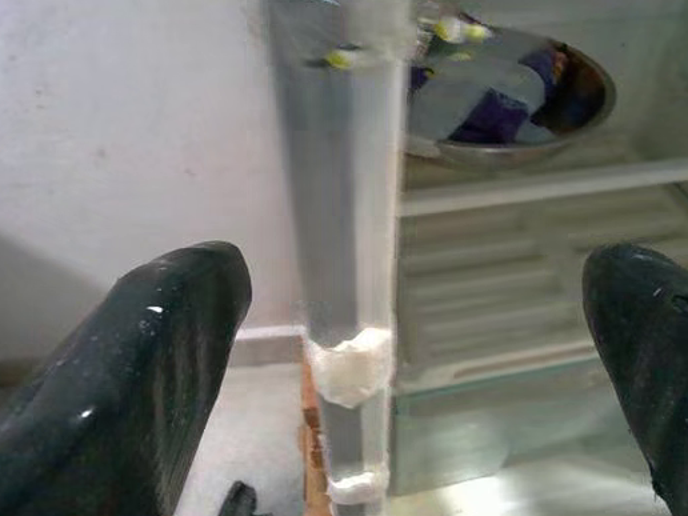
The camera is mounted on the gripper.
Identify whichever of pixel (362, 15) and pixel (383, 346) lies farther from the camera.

pixel (383, 346)

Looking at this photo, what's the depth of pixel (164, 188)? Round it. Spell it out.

sixty-nine centimetres

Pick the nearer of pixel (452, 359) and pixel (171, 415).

pixel (171, 415)

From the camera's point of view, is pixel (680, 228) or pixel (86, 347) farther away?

pixel (680, 228)

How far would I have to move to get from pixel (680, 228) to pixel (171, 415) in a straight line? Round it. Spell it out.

fifty-two centimetres

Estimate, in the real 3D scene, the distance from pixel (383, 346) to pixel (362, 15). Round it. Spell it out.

thirteen centimetres

